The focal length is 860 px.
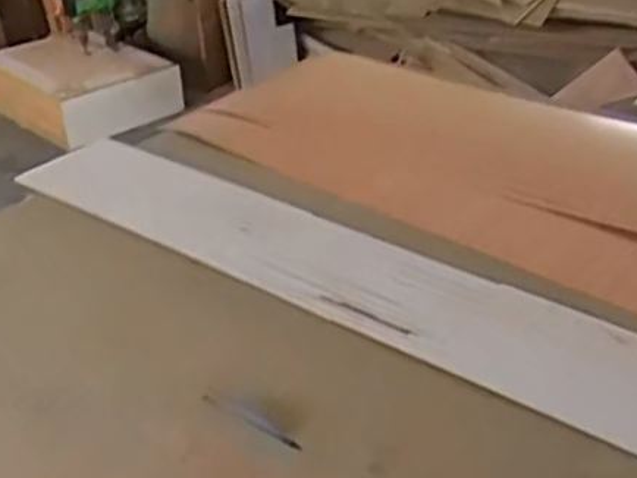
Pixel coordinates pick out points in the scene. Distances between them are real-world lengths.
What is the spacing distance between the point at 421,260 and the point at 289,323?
0.234m

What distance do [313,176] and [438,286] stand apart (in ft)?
2.253

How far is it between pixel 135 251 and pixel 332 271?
12.45 inches

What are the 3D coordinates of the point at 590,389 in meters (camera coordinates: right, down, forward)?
(0.327, 0.181, 1.013)

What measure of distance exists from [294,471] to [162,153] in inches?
33.39

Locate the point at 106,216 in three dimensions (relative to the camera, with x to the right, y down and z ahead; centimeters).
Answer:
(-36.5, -3.9, 149.2)

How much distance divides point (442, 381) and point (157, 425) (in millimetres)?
351

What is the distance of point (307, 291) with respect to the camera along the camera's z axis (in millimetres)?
1242

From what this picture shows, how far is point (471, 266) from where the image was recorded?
4.129ft

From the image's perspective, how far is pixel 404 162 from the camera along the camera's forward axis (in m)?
1.754

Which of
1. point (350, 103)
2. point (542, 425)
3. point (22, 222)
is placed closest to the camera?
point (542, 425)

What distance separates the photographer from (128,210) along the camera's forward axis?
1475mm

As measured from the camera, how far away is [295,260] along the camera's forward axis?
1.286m

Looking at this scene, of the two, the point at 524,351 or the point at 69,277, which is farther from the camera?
the point at 69,277

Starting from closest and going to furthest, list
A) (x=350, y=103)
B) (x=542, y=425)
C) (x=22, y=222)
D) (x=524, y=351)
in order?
(x=542, y=425), (x=524, y=351), (x=22, y=222), (x=350, y=103)

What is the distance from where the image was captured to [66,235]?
141.3 cm

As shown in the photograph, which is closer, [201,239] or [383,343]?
[383,343]

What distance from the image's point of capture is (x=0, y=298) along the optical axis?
1266 mm

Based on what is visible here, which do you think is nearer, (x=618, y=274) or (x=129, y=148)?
(x=618, y=274)

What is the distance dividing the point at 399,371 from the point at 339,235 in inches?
11.88

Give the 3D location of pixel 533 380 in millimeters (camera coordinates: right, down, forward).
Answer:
(266, 175, 1046)

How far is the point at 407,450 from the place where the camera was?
1.009 m

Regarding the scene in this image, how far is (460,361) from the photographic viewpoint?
111.5cm
